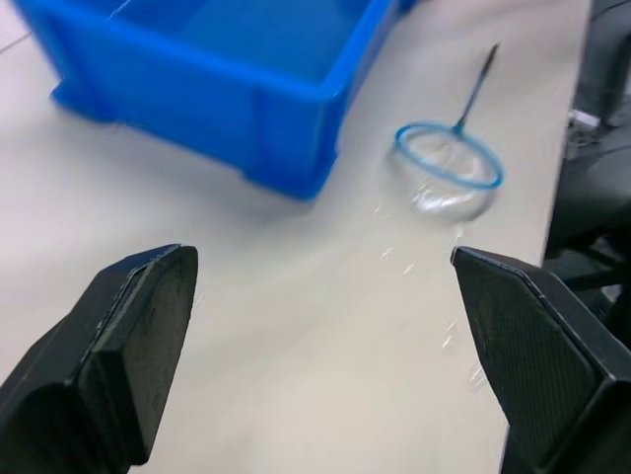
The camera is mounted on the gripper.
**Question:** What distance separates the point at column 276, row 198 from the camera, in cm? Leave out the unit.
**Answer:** 23.8

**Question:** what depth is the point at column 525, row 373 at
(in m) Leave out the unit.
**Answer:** 0.070

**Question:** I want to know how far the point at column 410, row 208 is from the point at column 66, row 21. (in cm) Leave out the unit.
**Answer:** 20.8

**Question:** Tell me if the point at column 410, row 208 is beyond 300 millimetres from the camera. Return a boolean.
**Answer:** False

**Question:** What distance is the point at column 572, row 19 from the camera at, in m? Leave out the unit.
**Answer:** 0.371

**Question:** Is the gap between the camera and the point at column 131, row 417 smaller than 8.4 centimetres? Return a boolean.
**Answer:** True

